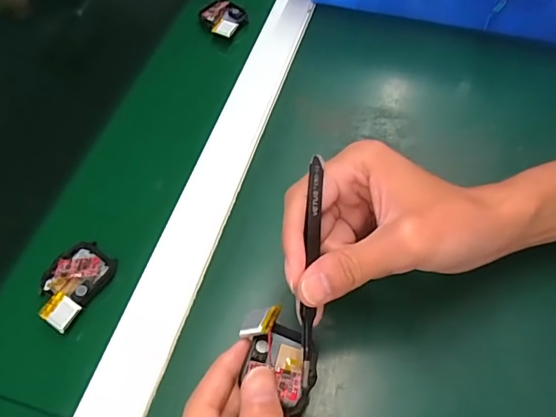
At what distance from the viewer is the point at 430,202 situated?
246 millimetres

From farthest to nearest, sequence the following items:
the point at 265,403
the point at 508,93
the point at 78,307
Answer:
the point at 508,93, the point at 78,307, the point at 265,403

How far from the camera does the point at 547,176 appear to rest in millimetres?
280

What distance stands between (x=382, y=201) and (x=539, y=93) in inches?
10.67

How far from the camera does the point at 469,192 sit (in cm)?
26.1

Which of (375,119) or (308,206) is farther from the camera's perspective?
(375,119)

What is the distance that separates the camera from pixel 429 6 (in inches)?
17.33

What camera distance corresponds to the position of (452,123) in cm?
39.4

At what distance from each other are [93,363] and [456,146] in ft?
1.039

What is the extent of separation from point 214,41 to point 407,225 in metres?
0.322

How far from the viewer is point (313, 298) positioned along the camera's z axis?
0.750 ft

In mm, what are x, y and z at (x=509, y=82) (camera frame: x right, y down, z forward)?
(216, -117, 433)

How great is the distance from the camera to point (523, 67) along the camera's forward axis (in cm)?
43.9

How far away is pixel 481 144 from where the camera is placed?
38.3cm

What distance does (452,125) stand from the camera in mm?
394

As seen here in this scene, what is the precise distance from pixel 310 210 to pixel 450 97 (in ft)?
0.802

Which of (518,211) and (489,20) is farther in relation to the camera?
(489,20)

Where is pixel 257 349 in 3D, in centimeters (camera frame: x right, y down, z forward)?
(-1.1, 7.8, 25.6)

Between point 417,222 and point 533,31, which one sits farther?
point 533,31

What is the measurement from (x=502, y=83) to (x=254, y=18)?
0.804 ft

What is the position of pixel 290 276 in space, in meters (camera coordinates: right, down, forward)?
(0.006, 0.035, 0.238)

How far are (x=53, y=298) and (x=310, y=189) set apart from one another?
188 millimetres

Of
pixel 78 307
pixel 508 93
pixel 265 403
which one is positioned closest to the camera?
pixel 265 403
